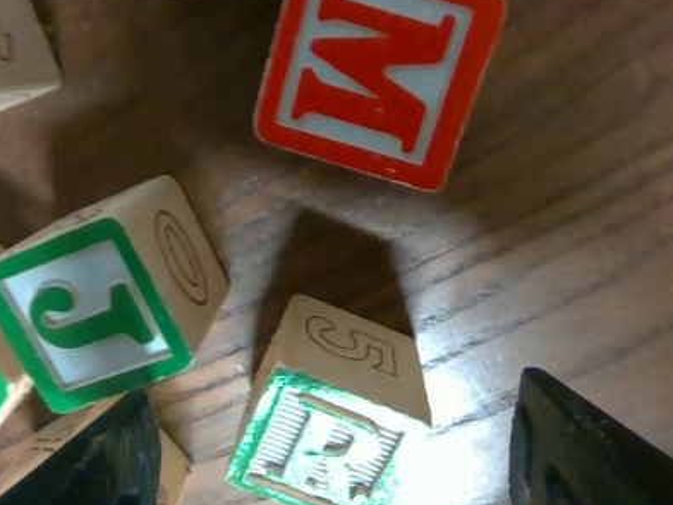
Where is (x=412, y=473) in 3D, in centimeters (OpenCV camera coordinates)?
(1.9, 5.4, 13.9)

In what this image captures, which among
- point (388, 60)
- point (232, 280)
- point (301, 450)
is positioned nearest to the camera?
point (388, 60)

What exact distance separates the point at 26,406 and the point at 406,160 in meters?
0.115

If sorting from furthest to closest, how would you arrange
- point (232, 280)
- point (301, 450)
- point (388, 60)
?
point (232, 280)
point (301, 450)
point (388, 60)

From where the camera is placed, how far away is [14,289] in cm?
9.2

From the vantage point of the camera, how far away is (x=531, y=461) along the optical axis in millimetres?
94

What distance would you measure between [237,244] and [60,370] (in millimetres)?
42

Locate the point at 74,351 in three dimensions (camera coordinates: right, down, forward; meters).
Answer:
(-0.045, 0.017, 0.096)

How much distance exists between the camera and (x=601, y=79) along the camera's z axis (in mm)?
108

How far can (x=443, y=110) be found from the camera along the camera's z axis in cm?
8.0

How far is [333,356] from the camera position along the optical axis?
4.11 inches

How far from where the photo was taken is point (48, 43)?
0.108 metres

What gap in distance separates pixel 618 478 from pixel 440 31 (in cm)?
6.1

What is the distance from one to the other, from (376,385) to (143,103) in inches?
2.85

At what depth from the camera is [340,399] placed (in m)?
0.098

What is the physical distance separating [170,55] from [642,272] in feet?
0.356

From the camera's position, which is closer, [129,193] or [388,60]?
[388,60]

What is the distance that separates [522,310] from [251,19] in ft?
0.274

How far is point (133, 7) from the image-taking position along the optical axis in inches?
4.16

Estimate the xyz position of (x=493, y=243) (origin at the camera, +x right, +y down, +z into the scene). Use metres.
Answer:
(0.033, -0.002, 0.119)

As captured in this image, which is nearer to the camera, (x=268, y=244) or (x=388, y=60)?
(x=388, y=60)

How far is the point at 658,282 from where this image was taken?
0.121 meters

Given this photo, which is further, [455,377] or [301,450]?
[455,377]
